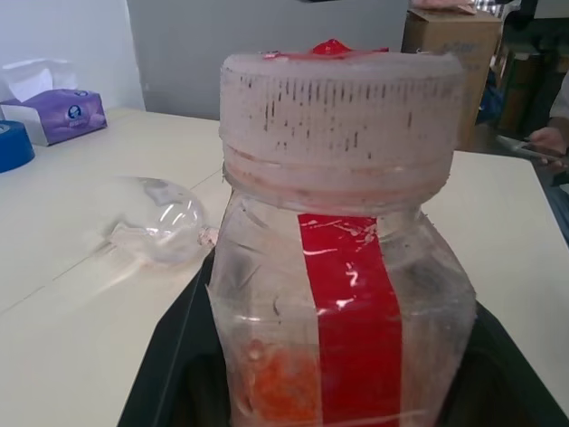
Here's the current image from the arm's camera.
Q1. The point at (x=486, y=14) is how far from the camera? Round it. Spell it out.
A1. One hundred centimetres

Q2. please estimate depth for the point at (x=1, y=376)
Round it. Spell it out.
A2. Twenty-one centimetres

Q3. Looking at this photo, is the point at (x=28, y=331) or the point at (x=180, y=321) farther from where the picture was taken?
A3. The point at (x=28, y=331)

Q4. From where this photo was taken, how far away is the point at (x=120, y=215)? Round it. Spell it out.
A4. Twenty-nine centimetres

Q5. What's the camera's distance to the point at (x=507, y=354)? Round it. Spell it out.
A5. Six centimetres

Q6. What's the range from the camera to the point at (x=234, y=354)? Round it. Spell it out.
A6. Six centimetres

